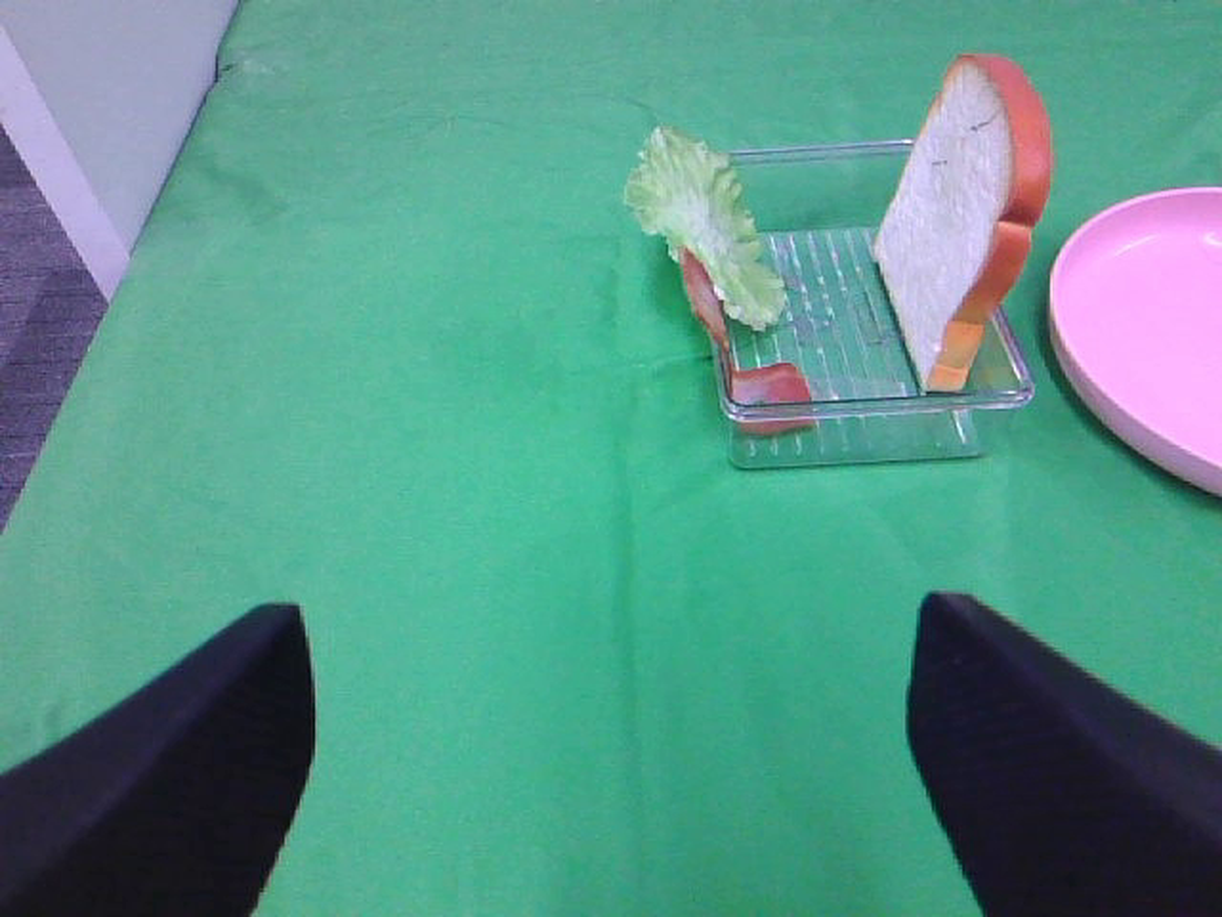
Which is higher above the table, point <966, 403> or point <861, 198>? Point <966, 403>
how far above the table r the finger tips 0.242 meters
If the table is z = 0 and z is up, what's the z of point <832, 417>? 0.039 meters
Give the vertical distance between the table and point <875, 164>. 0.039 meters
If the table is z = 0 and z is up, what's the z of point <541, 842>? 0.000 meters
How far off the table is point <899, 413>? 0.039 meters
